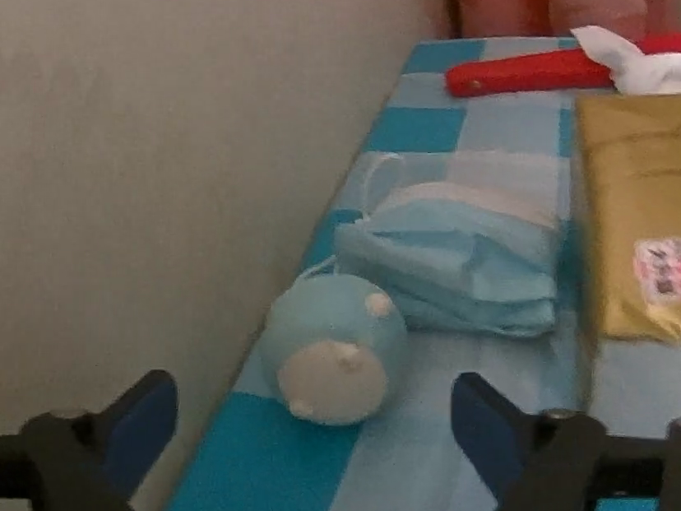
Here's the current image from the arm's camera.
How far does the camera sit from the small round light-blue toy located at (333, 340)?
7.0 inches
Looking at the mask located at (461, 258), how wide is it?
2.2 inches
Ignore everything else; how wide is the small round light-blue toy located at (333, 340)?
1.7 inches
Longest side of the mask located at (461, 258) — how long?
3.1 inches
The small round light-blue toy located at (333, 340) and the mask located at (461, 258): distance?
2.2 inches
